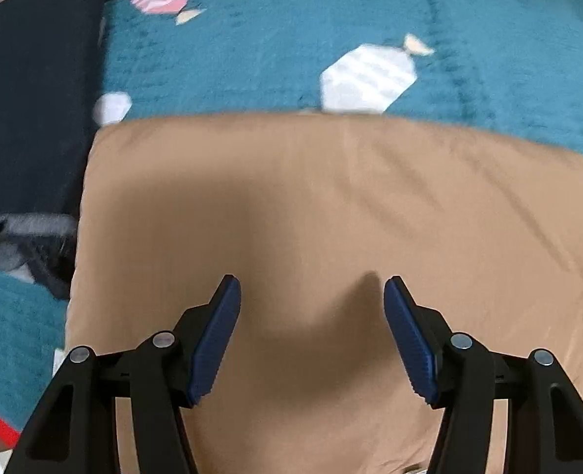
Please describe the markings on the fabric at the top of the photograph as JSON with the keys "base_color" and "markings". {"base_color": "teal", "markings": "scattered pale shapes"}
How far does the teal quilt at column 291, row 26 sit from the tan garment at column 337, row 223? 21.4 centimetres.
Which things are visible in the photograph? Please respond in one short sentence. A tan piece of material, a patterned teal fabric, a dark item at the upper left and a black and blue gripper are visible.
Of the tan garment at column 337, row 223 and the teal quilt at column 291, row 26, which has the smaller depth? The tan garment.
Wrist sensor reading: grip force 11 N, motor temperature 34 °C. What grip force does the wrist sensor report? 11 N
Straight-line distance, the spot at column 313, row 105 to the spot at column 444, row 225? 13.7 centimetres.
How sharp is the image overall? Somewhat soft, with little fine detail.
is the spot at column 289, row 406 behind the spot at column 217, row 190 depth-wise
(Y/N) N.
